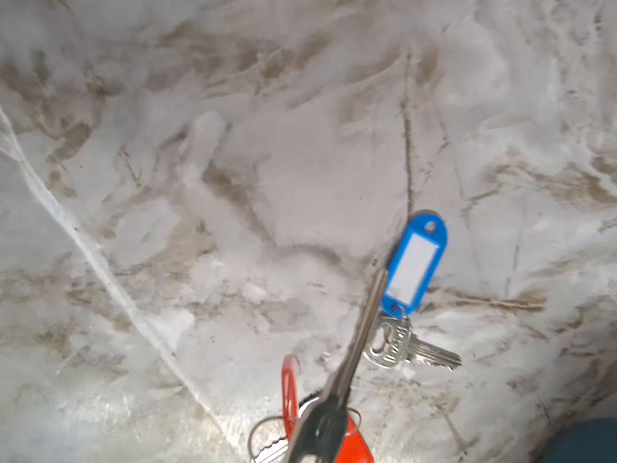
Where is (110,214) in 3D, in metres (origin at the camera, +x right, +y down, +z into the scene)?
(-0.079, -0.006, 0.166)

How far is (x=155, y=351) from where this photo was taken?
0.176 m

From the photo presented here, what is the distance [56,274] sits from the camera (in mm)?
165

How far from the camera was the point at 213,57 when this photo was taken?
167mm

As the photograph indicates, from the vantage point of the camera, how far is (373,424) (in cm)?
20.0

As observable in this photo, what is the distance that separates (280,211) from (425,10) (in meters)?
0.098

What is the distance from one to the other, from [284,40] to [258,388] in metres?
0.140

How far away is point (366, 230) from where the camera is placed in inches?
7.37

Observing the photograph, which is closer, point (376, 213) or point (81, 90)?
point (81, 90)

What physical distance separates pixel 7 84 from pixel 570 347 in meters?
0.279

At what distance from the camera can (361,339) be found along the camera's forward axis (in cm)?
19.0

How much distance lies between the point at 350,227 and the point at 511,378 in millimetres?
119

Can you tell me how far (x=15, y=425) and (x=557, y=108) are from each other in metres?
0.275

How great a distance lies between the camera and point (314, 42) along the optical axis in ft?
0.570

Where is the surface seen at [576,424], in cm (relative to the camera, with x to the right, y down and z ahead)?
(14.8, 10.0, 21.8)

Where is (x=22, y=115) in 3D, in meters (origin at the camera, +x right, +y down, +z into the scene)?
(-0.106, -0.039, 0.157)

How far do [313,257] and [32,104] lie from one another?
12.1 centimetres

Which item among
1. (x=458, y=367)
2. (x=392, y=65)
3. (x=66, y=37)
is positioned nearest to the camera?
(x=66, y=37)

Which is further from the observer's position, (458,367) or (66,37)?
(458,367)

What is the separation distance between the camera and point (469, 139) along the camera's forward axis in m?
0.191

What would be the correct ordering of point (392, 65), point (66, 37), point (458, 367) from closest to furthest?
point (66, 37), point (392, 65), point (458, 367)

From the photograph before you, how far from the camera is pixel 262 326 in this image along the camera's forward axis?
183mm

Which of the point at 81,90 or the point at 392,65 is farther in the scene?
the point at 392,65
